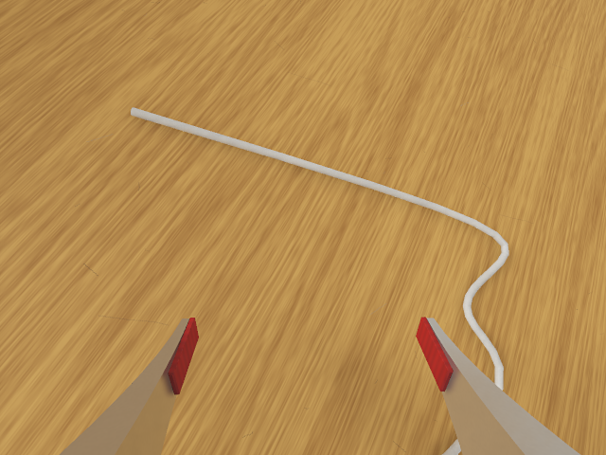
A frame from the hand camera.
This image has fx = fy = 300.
Teleop check: in the wrist view, should I jog up or down to line up with point (544, 157), and how far in cm? Roughly is fine. Say it as you would aloud.

up by two centimetres

Distance and direction, both horizontal and vertical, from the gripper's aim to point (44, 347) in cm? Roughly is fine. Say it as you would aloud.

left by twelve centimetres; down by two centimetres

Determine the displacement, expressed in the gripper frame, that brings the fingertips to point (467, 118). Answer in cm. Roughly is fine. Say it as you would aloud.

right by thirteen centimetres; up by five centimetres; forward by sixteen centimetres

if the hand moves 3 centimetres straight ahead, does it still fall short of point (44, 347)

no

